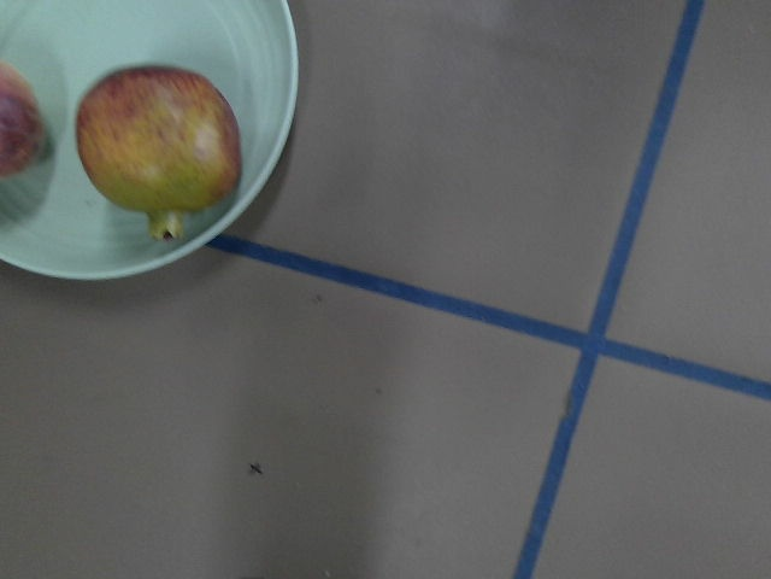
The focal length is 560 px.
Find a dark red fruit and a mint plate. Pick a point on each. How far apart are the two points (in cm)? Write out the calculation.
Dark red fruit: pixel (16, 124), depth ≈ 29.2 cm
Mint plate: pixel (121, 23), depth ≈ 32.2 cm
Gap across the image ≈ 7.9 cm
Depth gap = 32.2 - 29.2 = 3.0 cm
Straight-line distance = √(gap across the image² + depth gap²) = √(7.9² + 3.0²) = 8.5 cm
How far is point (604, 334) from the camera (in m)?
0.317
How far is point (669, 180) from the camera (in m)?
0.315
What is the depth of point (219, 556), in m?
0.328
